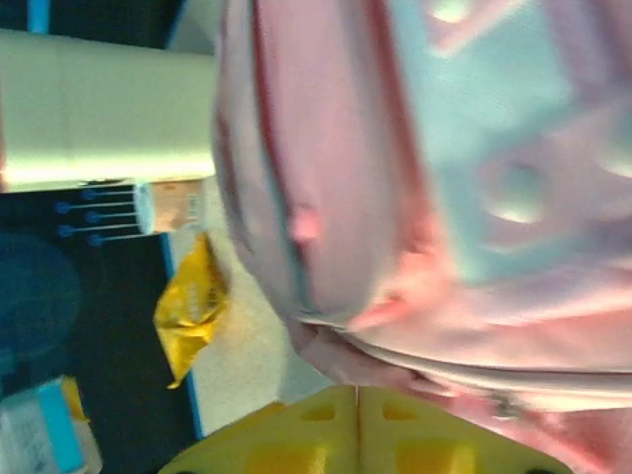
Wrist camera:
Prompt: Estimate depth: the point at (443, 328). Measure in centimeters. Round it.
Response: 18 centimeters

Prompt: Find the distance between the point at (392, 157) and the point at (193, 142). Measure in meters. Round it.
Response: 0.38 meters

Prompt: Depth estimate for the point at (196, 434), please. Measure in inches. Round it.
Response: 32 inches

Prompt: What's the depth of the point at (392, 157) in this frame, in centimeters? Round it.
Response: 18 centimeters

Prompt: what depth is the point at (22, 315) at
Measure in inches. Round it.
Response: 30 inches

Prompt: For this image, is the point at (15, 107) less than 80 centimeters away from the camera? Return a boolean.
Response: true

